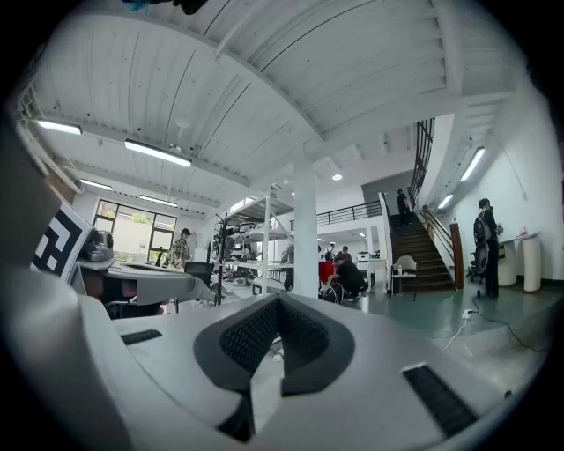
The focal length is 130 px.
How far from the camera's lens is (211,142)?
1.677 metres

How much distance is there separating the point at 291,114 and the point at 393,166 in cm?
590.3

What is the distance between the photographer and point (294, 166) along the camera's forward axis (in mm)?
1838

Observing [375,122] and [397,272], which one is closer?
[375,122]

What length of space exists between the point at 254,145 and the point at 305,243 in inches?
62.80

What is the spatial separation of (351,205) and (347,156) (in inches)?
88.25

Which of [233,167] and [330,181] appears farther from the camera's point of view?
[330,181]

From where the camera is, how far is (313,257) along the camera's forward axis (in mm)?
1526

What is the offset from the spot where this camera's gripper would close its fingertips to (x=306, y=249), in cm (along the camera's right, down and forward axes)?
(28.4, 23.6, 138.3)

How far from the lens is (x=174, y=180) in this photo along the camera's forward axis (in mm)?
2544

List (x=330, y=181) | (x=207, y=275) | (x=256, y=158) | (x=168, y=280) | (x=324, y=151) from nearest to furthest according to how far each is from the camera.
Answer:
(x=168, y=280), (x=324, y=151), (x=207, y=275), (x=256, y=158), (x=330, y=181)

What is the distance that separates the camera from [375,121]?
3.673 feet

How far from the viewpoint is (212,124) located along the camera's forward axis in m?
1.384

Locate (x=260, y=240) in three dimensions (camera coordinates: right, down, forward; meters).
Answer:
(-0.367, 0.281, 2.238)

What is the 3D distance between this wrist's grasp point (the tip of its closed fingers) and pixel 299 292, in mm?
1502

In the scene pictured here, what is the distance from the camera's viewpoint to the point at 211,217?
15.077ft

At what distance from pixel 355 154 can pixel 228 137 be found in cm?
545.7

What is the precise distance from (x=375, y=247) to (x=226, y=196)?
6.146 m

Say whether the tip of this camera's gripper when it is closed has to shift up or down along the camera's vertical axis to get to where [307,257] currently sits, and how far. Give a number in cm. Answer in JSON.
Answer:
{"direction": "down", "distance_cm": 32.7}

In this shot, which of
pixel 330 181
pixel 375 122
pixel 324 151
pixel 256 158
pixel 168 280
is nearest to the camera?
pixel 168 280

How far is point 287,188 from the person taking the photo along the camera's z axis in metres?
5.311

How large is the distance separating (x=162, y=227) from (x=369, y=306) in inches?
244.30

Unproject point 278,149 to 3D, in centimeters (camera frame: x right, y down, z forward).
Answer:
(-4.7, -116.3, 190.0)

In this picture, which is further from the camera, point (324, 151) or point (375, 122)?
point (324, 151)

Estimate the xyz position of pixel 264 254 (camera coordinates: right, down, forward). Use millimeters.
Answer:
(-170, 294, 1294)

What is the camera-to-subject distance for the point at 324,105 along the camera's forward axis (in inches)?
45.62

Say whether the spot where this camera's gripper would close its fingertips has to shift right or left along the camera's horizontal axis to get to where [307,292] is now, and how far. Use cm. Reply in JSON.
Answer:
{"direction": "right", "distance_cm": 29.9}
